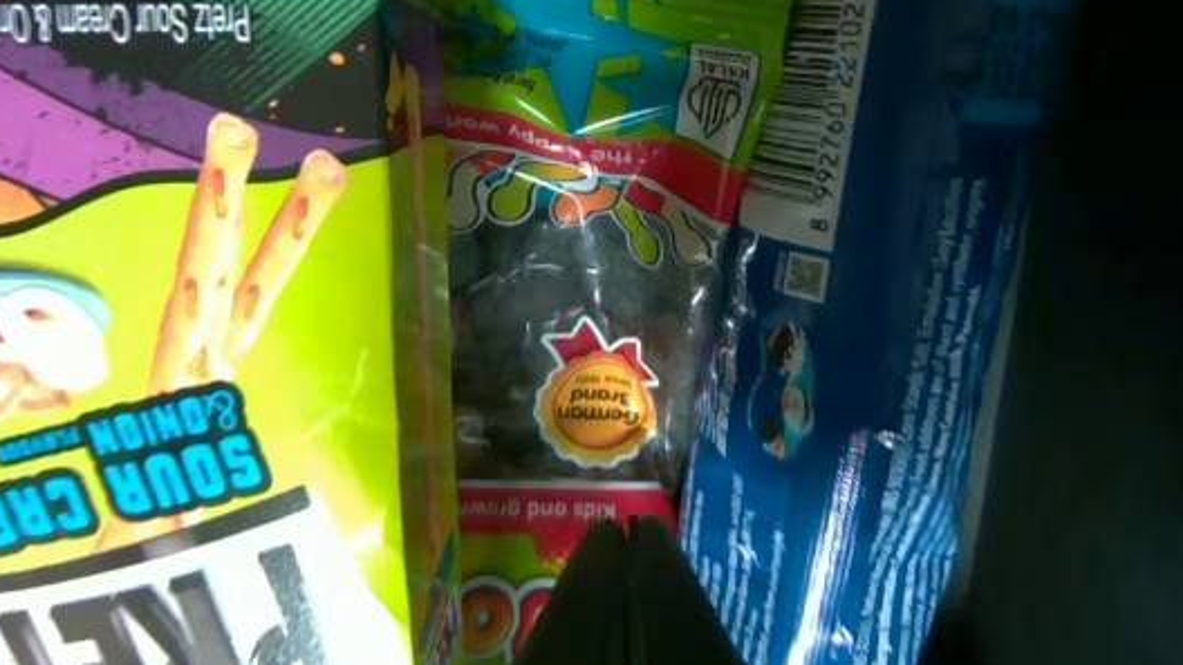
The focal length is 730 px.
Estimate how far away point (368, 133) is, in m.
0.083
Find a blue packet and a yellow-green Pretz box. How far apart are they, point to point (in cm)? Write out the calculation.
Blue packet: pixel (883, 200), depth ≈ 9.3 cm
Yellow-green Pretz box: pixel (182, 507), depth ≈ 9.1 cm
Gap in the image plane ≈ 9.7 cm
Depth gap = 9.3 - 9.1 = 0.2 cm
Straight-line distance = √(gap in the image plane² + depth gap²) = √(9.7² + 0.2²) = 9.7 cm
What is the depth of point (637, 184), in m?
0.110
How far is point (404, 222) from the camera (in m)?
0.091
